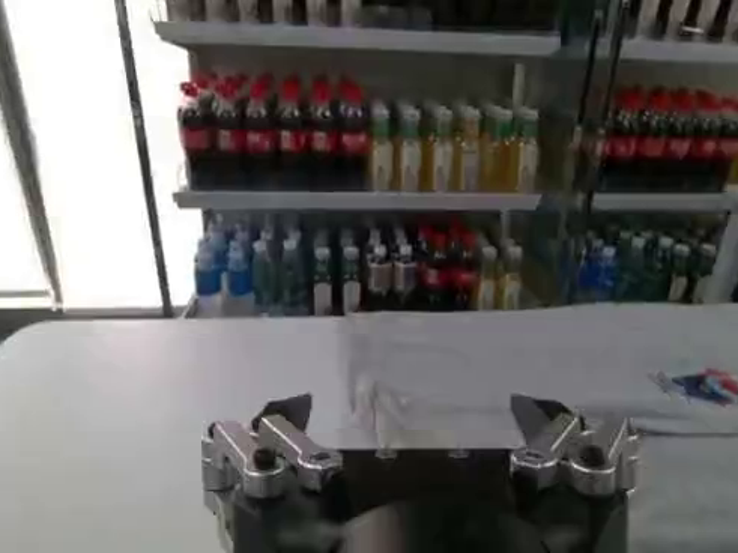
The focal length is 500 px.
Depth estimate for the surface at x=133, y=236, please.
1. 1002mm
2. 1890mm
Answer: 2
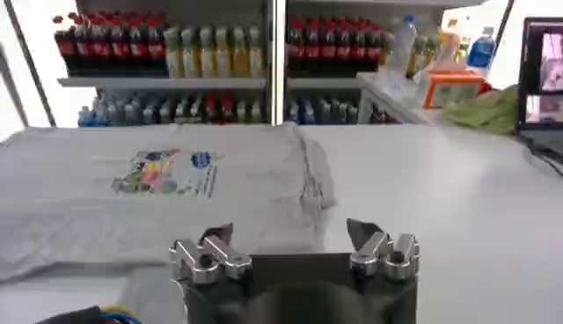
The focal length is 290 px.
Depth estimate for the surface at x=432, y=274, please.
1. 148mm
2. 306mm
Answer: 2
